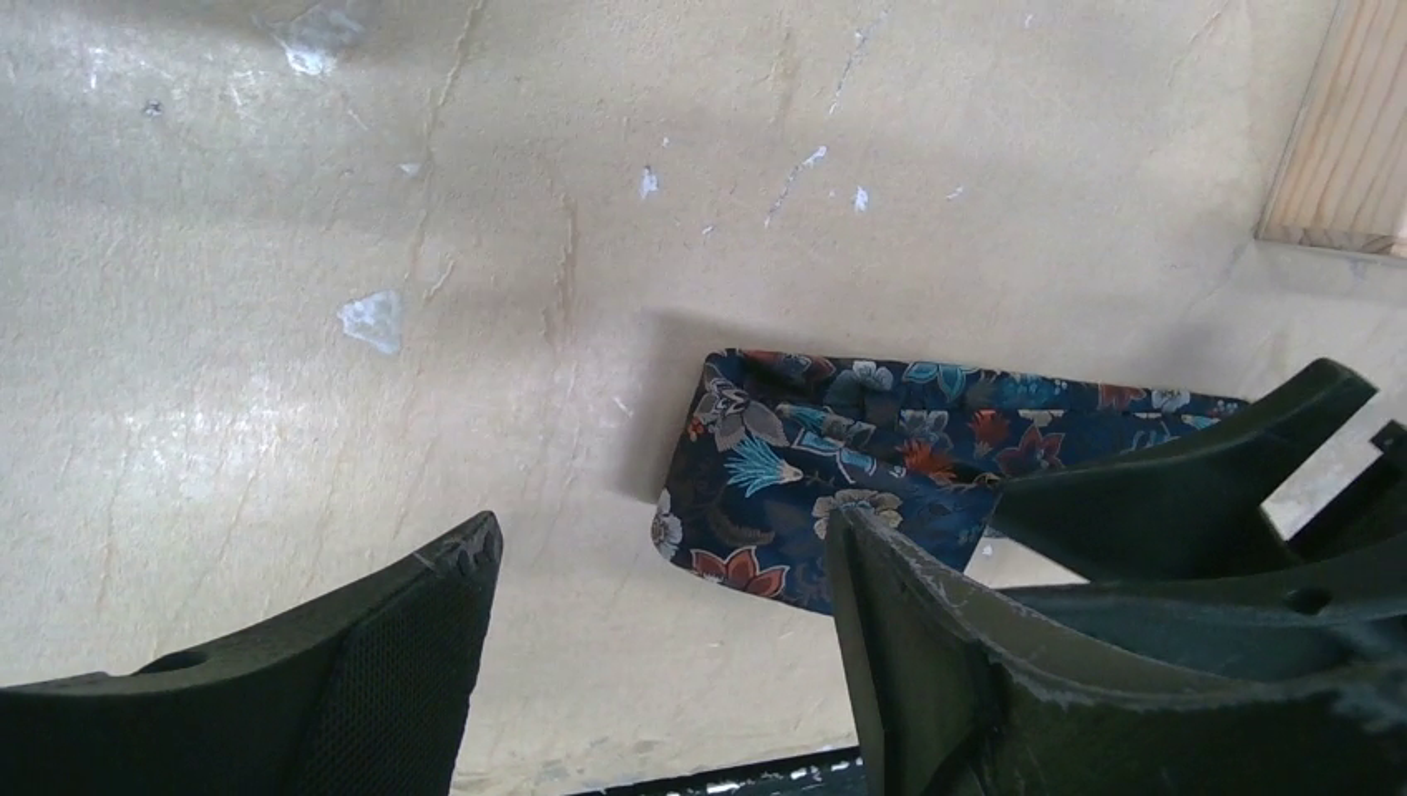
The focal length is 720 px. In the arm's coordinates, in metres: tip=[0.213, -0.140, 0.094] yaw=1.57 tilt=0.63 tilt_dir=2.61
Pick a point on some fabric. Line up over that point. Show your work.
Fabric: pixel (891, 438)
Spot straight below the gripper: (595, 410)
Error right in the picture ≈ 0.098 m
Error up in the picture ≈ -0.016 m
Picture right, in the arm's axes = (cos(yaw), sin(yaw)) = (cos(1.57), sin(1.57)) = (0.001, 1.000)
Picture up, in the arm's axes = (-sin(yaw), cos(yaw)) = (-1.000, 0.001)
Move = error right × picture right + error up × picture up = 0.098 × (0.001, 1.000) + (-0.016) × (-1.000, 0.001) = (0.016, 0.098) m
Goal = tip + move = (0.213, -0.140) + (0.016, 0.098) = (0.229, -0.042) m
Length of the move = √(0.016² + 0.098²) = 0.099 m
Lined up before the move (within 0.02 m)? 0.099 ≥ 0.02, so no
